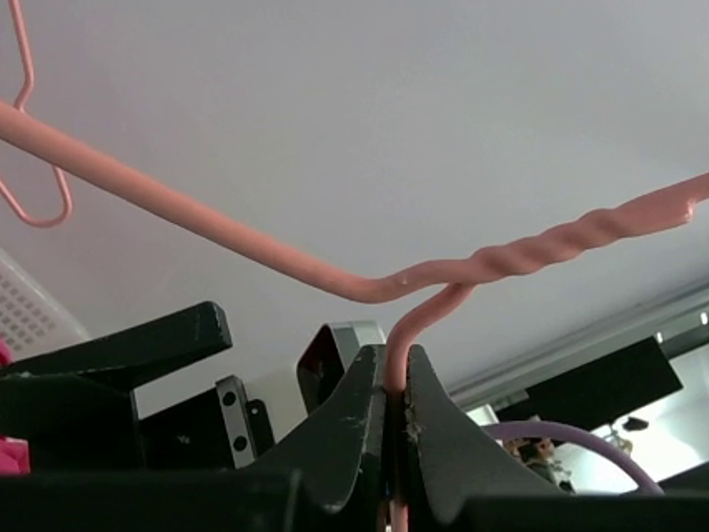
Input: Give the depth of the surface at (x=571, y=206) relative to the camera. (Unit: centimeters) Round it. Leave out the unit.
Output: 72
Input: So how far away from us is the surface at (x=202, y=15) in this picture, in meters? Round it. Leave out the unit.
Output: 0.56
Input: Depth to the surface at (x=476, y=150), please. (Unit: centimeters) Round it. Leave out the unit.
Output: 66
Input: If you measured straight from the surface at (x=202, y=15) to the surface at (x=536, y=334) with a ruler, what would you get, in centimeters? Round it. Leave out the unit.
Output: 54
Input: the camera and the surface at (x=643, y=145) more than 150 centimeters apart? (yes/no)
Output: No.
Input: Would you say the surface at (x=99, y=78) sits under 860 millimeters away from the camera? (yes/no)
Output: Yes.
